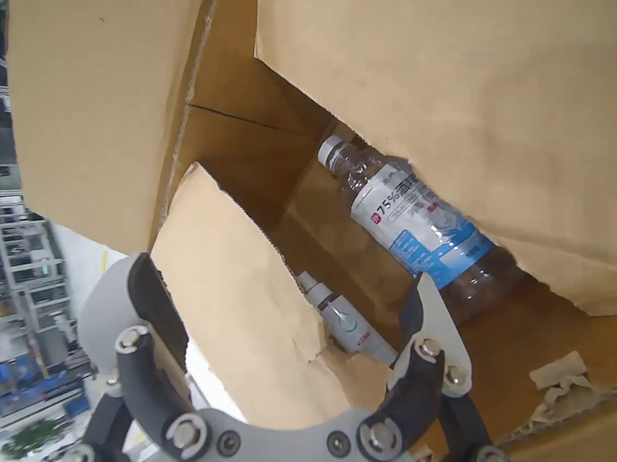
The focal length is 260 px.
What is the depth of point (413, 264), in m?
0.187
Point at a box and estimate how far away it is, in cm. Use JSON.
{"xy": [150, 81], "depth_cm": 15.2}
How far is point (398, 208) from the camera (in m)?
0.184
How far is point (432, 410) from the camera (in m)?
0.068
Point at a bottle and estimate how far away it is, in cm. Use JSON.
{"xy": [422, 230], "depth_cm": 17.5}
